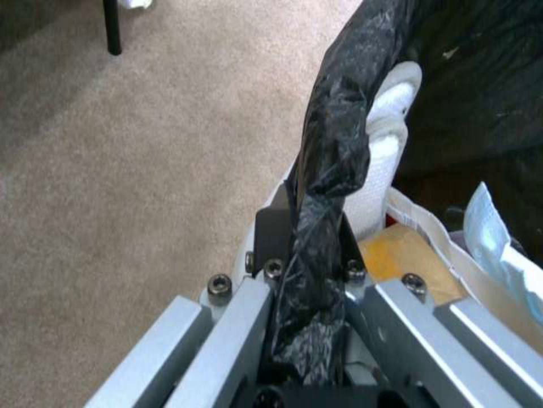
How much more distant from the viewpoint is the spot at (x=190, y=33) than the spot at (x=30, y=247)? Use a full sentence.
Taking the spot at (x=30, y=247) as the reference, the spot at (x=190, y=33) is farther away by 29.0 centimeters.
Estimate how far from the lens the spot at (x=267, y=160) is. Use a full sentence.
The distance between the camera and the spot at (x=267, y=160) comes out to 58.9 centimeters.
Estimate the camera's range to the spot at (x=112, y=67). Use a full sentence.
The image puts the spot at (x=112, y=67) at a depth of 55.0 centimeters.
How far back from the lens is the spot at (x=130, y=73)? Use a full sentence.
In this image, the depth of the spot at (x=130, y=73) is roughly 56.1 centimeters.
